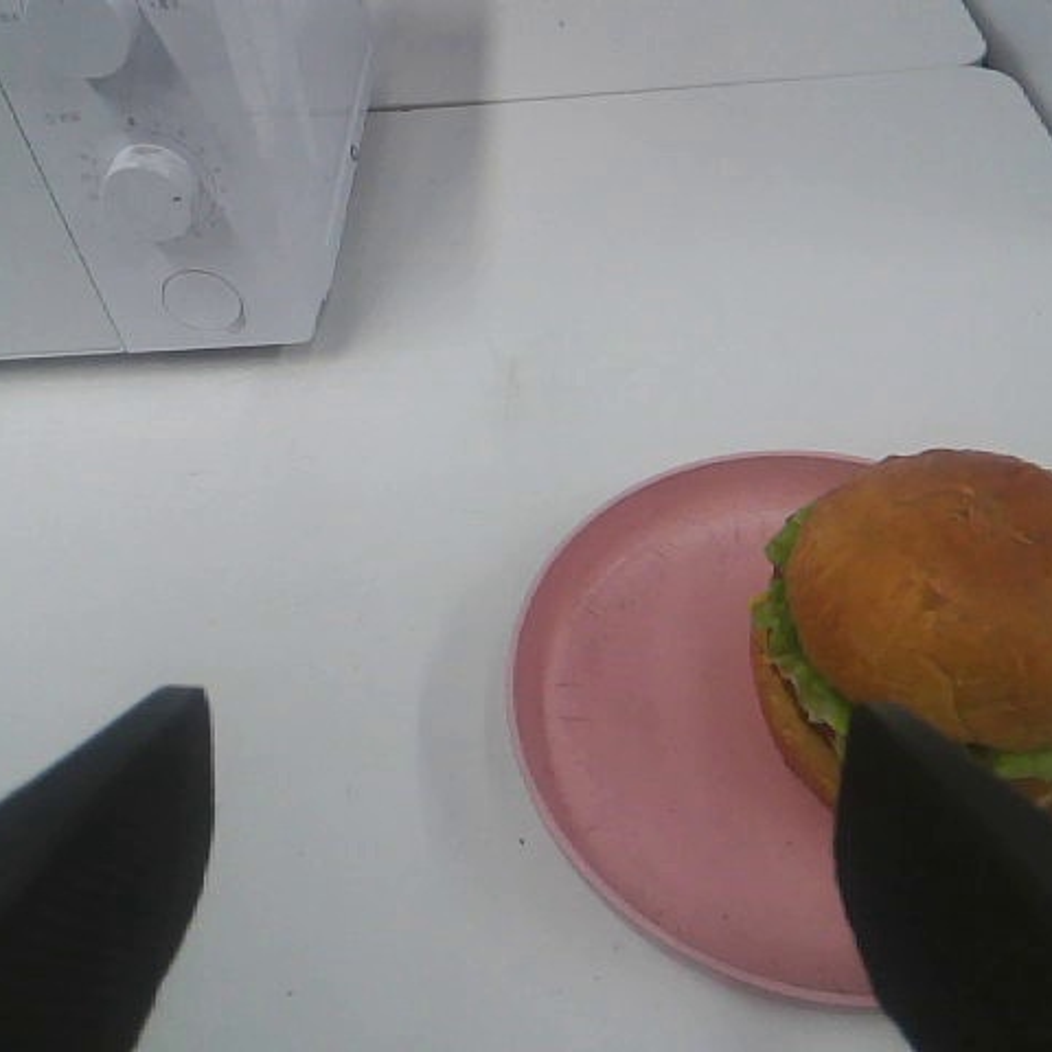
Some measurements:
Prompt: Scanning the photo bottom row first and moving up, which gets encountered later, the burger or the round door button @ 202,301?
(A) the burger
(B) the round door button
Response: B

Prompt: Is this statement false or true: the burger is not to the right of the round door button @ 202,301?
(A) false
(B) true
Response: A

Prompt: Seen from behind a backlit sign showing this photo, does the round door button @ 202,301 appear to the left or right of the burger?
(A) left
(B) right
Response: B

Prompt: At a constant speed, which of the round door button @ 202,301 or the burger would the camera reach sooner if heading straight for it?
(A) the burger
(B) the round door button
Response: A

Prompt: Adding atmospheric haze in post, where far objects fade toward gray, which of the round door button @ 202,301 or the burger would fade more toward gray?
(A) the round door button
(B) the burger
Response: A

